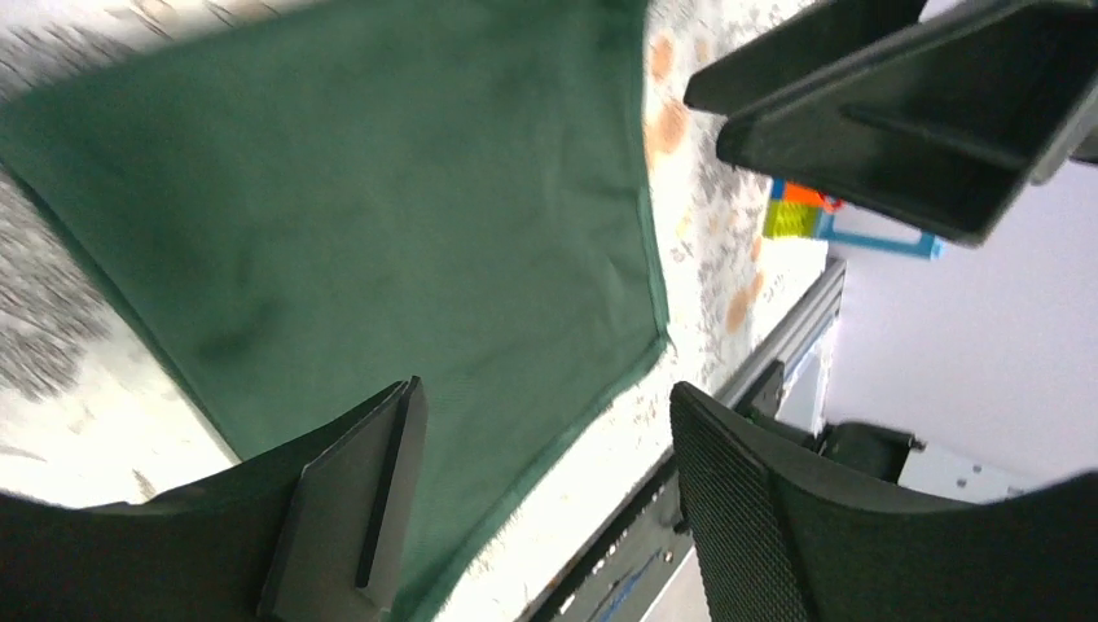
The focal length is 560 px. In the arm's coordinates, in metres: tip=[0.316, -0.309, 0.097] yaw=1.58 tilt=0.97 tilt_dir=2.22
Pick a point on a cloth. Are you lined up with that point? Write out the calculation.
Cloth: at (291, 174)
Where the gripper would land if it went straight down: (363, 313)
Error right in the image ≈ -0.019 m
Error up in the image ≈ 0.051 m
Image right, in the arm's axes = (cos(yaw), sin(yaw)) = (cos(1.58), sin(1.58)) = (-0.009, 1.000)
Image up, in the arm's axes = (-sin(yaw), cos(yaw)) = (-1.000, -0.009)
Move = error right * image right + error up * image up = -0.019 * (-0.009, 1.000) + 0.051 * (-1.000, -0.009) = (-0.051, -0.019) m
Goal = tip + move = (0.316, -0.309) + (-0.051, -0.019) = (0.265, -0.328) m
Distance to move = sqrt((-0.051)^2 + (-0.019)^2) = 0.054 m
Lined up (within 0.02 m)? 0.054 >= 0.02, so no
